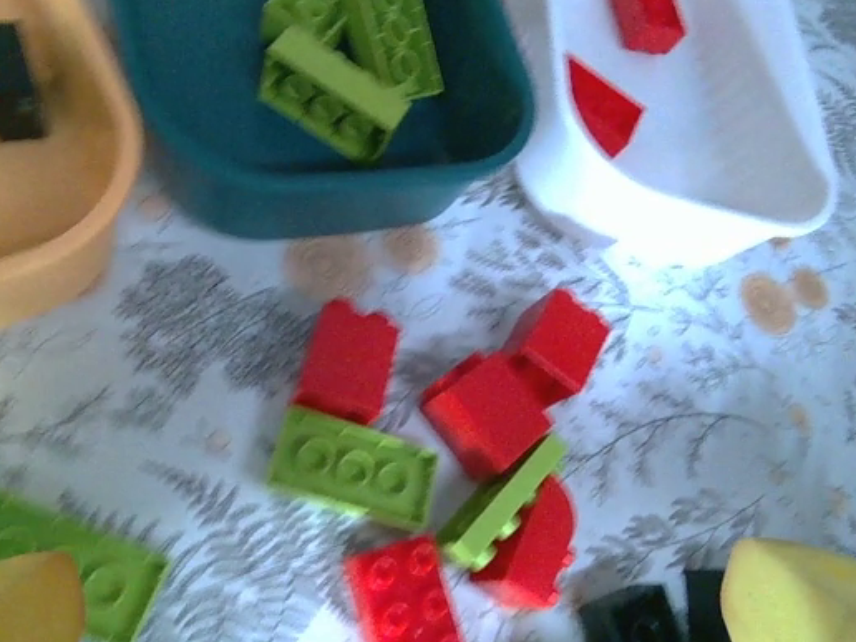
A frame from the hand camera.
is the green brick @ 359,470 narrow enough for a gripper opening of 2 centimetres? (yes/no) No
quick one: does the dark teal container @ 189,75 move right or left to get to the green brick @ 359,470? right
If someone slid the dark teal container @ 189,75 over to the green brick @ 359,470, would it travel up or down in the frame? down
